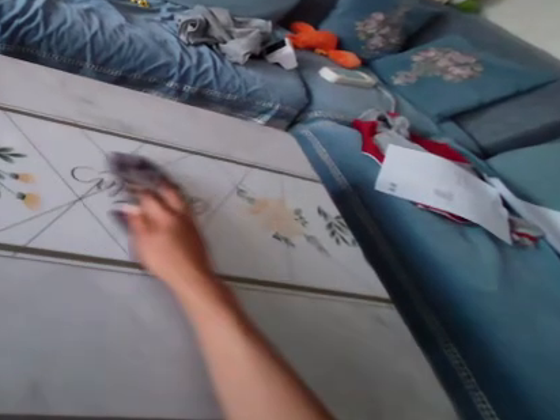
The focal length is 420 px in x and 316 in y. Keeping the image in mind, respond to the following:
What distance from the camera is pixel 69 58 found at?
2.824ft

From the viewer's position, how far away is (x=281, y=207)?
2.484 feet

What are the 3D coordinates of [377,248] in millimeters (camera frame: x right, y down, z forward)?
(186, 99, 1143)

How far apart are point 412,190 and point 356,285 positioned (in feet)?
1.858

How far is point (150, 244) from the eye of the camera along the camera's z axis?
48.8 cm

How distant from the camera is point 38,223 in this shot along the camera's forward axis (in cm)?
43.0

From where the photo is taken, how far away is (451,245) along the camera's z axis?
1.176 m

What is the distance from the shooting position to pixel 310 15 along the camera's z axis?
1.657 metres

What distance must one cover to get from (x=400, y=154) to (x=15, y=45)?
103.2 centimetres

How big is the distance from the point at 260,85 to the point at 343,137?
0.928 feet

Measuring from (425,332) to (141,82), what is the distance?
2.912 feet

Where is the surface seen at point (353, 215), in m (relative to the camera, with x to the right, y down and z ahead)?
(0.153, 0.010, 1.178)

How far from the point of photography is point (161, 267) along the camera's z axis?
47.2cm

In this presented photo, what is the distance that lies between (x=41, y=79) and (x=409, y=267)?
882 mm

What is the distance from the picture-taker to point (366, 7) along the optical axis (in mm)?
1695

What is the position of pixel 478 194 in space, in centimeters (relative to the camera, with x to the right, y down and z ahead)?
(43.9, -6.8, 134.3)

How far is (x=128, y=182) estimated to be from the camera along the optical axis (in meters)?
0.544
